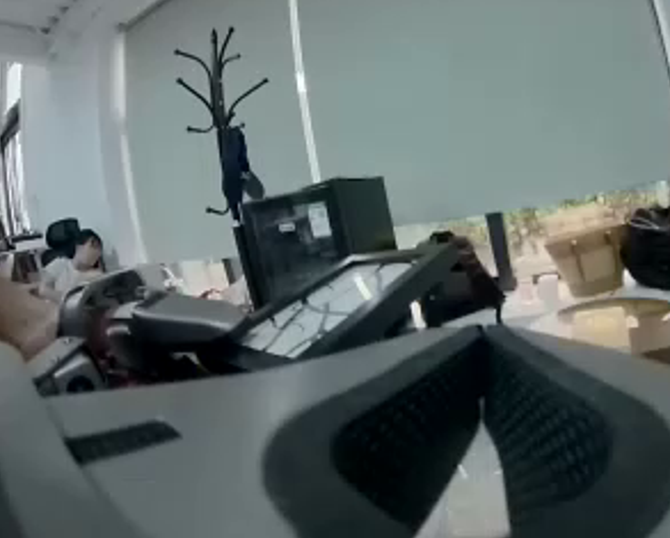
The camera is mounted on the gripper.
depth from camera for the surface at (346, 46)
A) 2203 millimetres B) 1480 millimetres C) 3279 millimetres D) 994 millimetres

B

How far is the surface at (460, 30) away from the surface at (511, 49)?
A) 244 millimetres B) 490 millimetres

A

How far do you reckon the surface at (216, 37) is from the surface at (339, 209)?
A) 635 millimetres B) 940 millimetres C) 428 millimetres

B

From this vantage point, how far off is the surface at (588, 168)?
A) 1083 millimetres B) 549 millimetres C) 2139 millimetres

A

please estimate depth for the surface at (511, 49)
A) 573 millimetres B) 3937 millimetres C) 1089 millimetres D) 2071 millimetres

C

2000 millimetres: is the surface at (264, 257) farther than that from the camera?
A) No B) Yes

A

